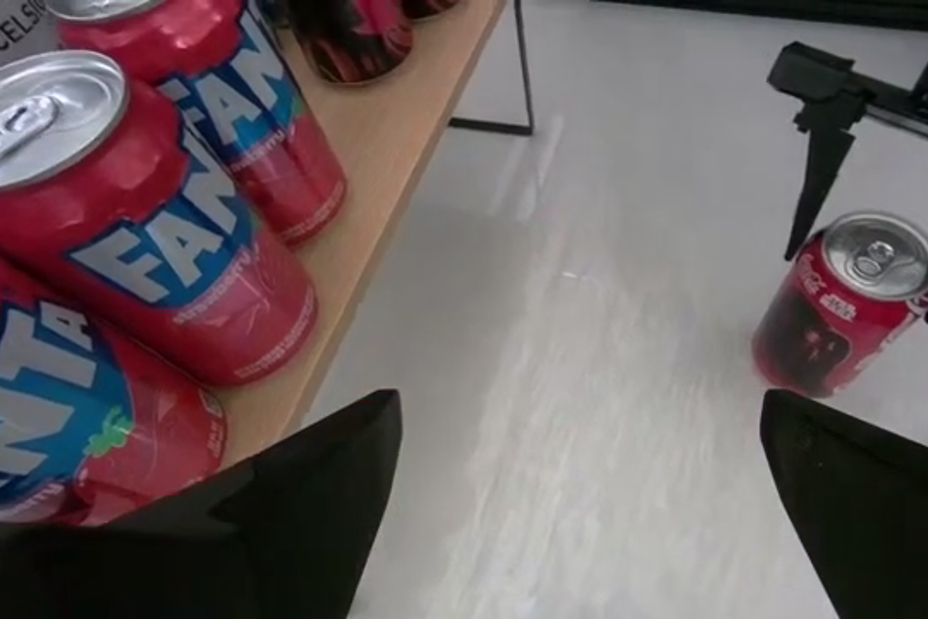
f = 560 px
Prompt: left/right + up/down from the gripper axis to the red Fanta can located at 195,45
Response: 12 cm left, 8 cm up.

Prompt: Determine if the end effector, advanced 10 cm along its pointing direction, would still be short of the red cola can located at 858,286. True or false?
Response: True.

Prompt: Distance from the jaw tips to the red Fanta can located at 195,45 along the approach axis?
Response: ~10 cm.

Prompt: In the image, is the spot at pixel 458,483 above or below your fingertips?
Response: Below.

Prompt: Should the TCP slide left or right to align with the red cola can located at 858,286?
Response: Right.

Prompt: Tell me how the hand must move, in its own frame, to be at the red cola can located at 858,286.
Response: 15 cm right, 2 cm down, 16 cm forward.

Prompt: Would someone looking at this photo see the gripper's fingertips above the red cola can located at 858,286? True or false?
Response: False.

